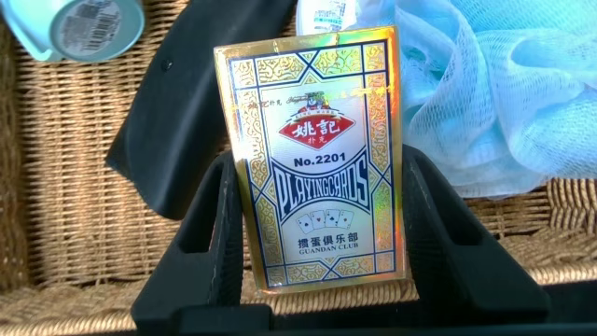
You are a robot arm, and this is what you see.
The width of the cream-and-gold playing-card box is 55 mm.
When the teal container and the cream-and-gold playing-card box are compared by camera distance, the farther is the teal container.
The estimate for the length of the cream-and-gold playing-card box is 90 mm.
